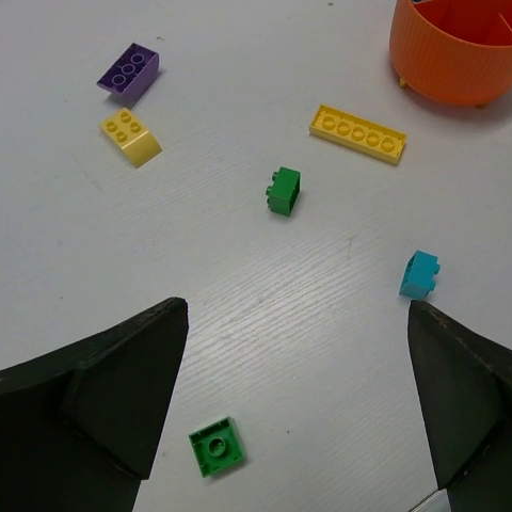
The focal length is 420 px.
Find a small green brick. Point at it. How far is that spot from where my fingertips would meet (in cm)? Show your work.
Where the fingertips would meet: pixel (295, 307), depth ≈ 14.9 cm
Small green brick: pixel (218, 448), depth ≈ 31.3 cm
Ahead = object depth - fingertip depth = 31.3 - 14.9 = 16.4 cm
Right of the fingertips ≈ -6.4 cm
Down from the fingertips ≈ 12.5 cm
Total distance = sqrt(ahead^2 + right^2 + down^2) = sqrt(16.4^2 + (-6.4)^2 + 12.5^2) = 21.6 cm
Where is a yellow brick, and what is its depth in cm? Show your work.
Position in the image: (334, 125)
Edge pixels: (315, 118), (401, 150)
Size in pixels = sqrt((401 - 315)^2 + (150 - 118)^2) = 92 px
True size ≈ 9.4 cm
Depth = focal length * true size / size in pixels = 420 * 9.4 / 92 = 42.9 cm
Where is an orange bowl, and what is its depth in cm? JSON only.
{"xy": [460, 52], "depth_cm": 37.0}
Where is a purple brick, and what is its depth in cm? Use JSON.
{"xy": [132, 74], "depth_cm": 42.7}
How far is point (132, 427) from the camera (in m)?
0.105
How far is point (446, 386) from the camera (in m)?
0.106
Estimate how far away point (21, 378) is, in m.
0.077
